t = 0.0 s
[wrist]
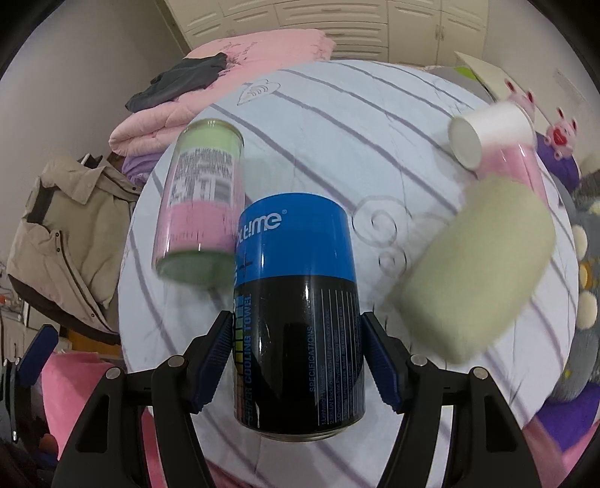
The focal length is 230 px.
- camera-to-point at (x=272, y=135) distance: 22.9 centimeters
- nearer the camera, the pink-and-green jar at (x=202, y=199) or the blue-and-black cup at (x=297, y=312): the blue-and-black cup
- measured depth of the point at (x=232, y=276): 16.2 centimeters
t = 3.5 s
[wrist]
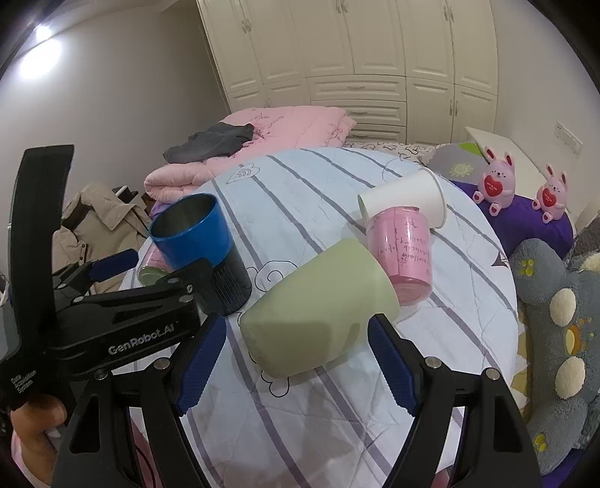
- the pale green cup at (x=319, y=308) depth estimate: 14.5 centimeters
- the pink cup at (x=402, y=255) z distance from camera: 17.0 centimeters
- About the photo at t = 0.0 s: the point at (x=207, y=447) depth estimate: 12.6 centimeters
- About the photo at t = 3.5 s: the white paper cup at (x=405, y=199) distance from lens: 21.3 centimeters
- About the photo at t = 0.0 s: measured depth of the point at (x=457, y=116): 14.3 centimeters
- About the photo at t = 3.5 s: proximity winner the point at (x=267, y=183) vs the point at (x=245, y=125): the point at (x=267, y=183)
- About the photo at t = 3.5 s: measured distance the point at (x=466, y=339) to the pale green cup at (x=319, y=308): 14.7 centimeters
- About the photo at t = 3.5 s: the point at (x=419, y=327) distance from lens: 18.1 centimeters
